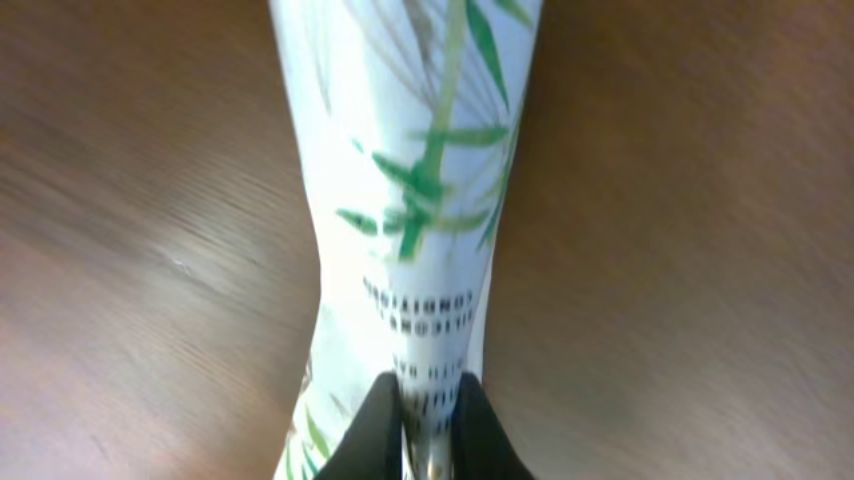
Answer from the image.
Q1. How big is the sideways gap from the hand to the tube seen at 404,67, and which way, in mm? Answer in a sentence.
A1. The off-center distance of the tube seen at 404,67 from the gripper centerline is 4 mm left.

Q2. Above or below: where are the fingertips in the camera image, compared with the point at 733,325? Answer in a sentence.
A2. In the camera image, the fingertips are below the point at 733,325.

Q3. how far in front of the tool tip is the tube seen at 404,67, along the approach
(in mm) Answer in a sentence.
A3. The fingertips would come level with the tube seen at 404,67 after a forward move of 20 mm.

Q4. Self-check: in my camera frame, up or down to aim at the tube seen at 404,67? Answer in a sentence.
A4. Per the wrist feed, pointing the jaws at the tube seen at 404,67 needs a move up.

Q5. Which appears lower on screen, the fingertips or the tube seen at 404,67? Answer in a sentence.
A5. The fingertips are lower in the 2D image.

